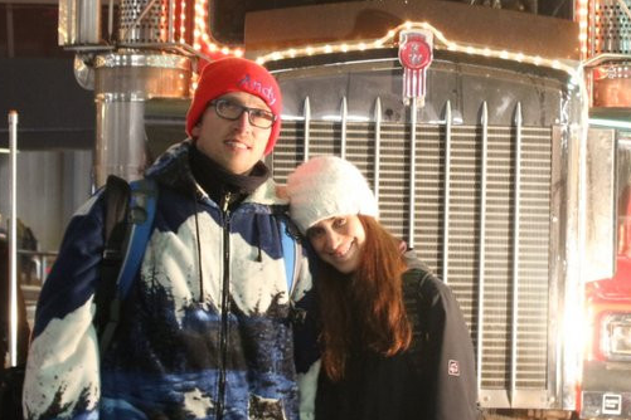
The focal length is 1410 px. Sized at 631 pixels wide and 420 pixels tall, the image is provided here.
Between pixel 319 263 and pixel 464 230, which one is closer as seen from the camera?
pixel 319 263

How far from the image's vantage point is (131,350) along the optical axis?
347 centimetres

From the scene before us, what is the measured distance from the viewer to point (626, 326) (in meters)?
5.28

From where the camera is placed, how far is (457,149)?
5473 millimetres

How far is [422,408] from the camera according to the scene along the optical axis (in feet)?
12.4

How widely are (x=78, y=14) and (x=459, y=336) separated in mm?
3139

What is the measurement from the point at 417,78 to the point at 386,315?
1.83 m

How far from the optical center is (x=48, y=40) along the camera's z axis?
2916cm

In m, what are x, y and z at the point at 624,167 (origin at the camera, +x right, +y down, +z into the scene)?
(1.34, -0.18, 6.03)

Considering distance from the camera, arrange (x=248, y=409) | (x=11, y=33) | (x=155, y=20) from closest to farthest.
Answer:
1. (x=248, y=409)
2. (x=155, y=20)
3. (x=11, y=33)

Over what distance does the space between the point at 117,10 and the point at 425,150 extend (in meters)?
2.58

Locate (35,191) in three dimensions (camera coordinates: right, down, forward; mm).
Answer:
(-5601, -372, 29007)

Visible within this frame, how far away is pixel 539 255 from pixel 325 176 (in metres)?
1.88

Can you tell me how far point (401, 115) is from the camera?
5.47 m

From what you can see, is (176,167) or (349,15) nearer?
(176,167)

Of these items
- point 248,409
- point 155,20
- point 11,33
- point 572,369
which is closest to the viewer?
point 248,409

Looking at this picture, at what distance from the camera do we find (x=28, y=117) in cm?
2260

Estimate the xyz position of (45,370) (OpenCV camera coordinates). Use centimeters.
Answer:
(-62, 37, 333)

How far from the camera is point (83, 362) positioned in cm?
335

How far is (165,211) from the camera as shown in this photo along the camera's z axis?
3.53 m

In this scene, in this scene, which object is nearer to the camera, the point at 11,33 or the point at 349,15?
the point at 349,15

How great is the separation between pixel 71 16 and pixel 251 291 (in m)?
3.12

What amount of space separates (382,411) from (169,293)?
71cm
